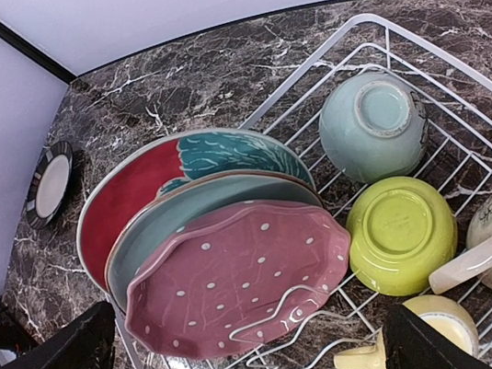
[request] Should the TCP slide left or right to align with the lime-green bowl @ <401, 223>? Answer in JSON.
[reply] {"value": "right"}
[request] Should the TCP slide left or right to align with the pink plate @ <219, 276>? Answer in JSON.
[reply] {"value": "left"}
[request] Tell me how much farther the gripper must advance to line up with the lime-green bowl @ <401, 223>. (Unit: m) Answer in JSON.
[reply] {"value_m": 0.129}
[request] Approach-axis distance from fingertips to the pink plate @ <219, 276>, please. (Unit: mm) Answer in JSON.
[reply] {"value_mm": 102}
